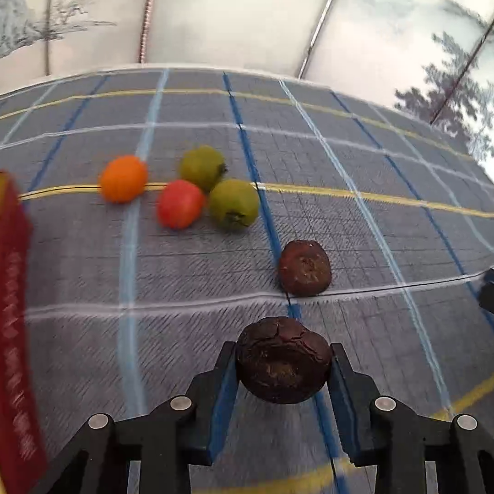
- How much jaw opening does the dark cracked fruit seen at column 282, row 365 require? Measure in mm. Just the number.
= 38
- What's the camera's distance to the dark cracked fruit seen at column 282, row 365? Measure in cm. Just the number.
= 10.1
